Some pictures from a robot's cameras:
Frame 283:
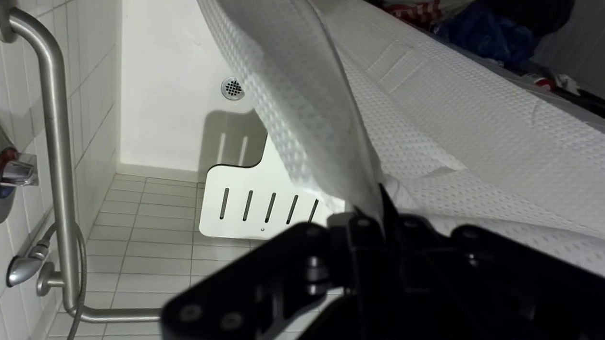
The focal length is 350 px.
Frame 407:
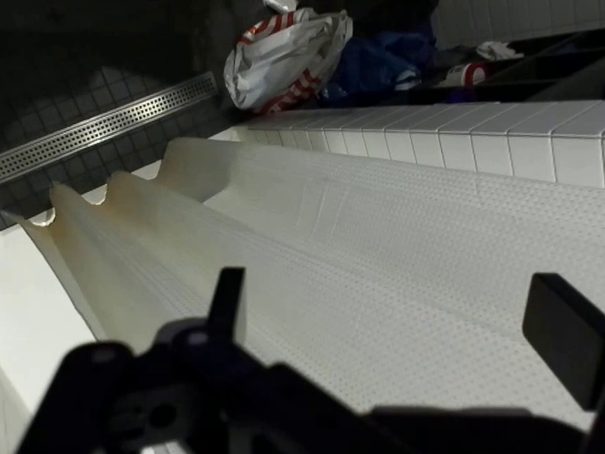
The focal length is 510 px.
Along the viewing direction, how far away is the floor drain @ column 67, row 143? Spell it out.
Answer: One hundred forty-two centimetres
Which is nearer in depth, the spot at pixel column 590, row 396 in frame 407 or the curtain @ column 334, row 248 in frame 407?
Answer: The spot at pixel column 590, row 396 in frame 407
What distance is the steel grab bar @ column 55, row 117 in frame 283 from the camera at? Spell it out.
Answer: Sixty-six centimetres
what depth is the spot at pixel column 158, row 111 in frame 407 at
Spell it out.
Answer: One hundred fifty-three centimetres
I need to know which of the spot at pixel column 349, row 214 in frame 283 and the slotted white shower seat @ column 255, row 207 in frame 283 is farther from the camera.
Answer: The slotted white shower seat @ column 255, row 207 in frame 283
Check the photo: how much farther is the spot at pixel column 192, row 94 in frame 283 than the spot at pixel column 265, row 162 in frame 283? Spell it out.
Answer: Thirty-one centimetres
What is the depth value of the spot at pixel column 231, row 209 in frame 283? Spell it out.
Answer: One hundred thirty-five centimetres
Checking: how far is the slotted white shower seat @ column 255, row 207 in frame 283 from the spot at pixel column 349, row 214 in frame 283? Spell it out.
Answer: One hundred twenty-five centimetres
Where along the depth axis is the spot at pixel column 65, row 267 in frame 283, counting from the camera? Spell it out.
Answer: Eighty-seven centimetres
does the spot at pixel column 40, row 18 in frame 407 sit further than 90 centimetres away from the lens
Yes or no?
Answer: Yes
